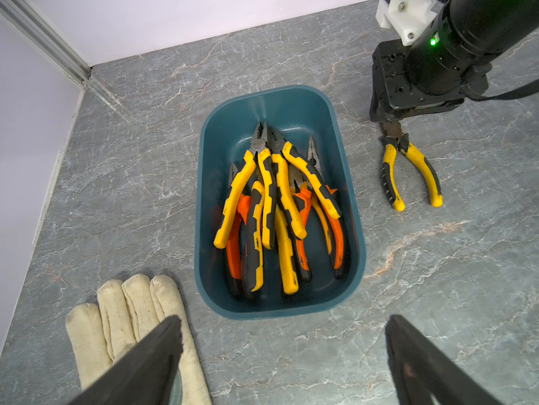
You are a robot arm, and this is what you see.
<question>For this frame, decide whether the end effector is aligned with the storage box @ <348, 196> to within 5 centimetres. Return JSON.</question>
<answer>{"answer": false}</answer>
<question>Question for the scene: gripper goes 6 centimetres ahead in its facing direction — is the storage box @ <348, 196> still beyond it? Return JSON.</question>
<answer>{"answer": true}</answer>
